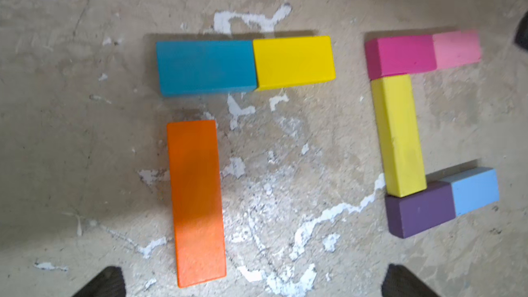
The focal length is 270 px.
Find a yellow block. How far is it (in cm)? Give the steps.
Location: (294, 61)
Edges: (292, 38), (297, 85)
Size in the image = √((297 − 292)² + (85 − 38)²) = 47 px
Physical size ≈ 3.1 cm
Distance = focal length × physical size / size in the image = 270 × 3.1 / 47 = 17.8 cm
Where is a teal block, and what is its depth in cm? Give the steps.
Location: (200, 66)
Edges: (158, 69), (254, 63)
Size in the image = √((254 − 158)² + (69 − 63)²) = 96 px
Physical size ≈ 5.8 cm
Distance = focal length × physical size / size in the image = 270 × 5.8 / 96 = 16.3 cm
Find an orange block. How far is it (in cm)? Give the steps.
Location: (194, 164)
Edges: (172, 205), (221, 202)
Size in the image = √((221 − 172)² + (205 − 202)²) = 49 px
Physical size ≈ 2.8 cm
Distance = focal length × physical size / size in the image = 270 × 2.8 / 49 = 15.4 cm
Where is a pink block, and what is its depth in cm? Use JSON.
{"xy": [458, 49], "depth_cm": 24.2}
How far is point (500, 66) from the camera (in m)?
0.29
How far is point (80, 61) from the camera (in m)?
0.15
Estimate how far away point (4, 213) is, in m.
0.14
